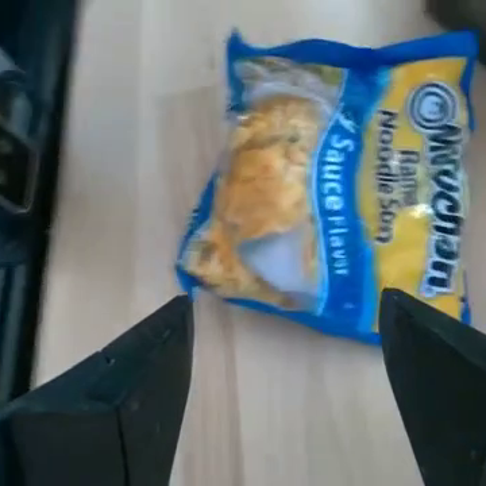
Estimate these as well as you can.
Query: You're trying to reach the flat blue-and-yellow plastic Maruchan packet at x=328, y=176. Move left or right? Answer null if you can't see it.
Result: right
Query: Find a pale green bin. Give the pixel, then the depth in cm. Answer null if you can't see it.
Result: null
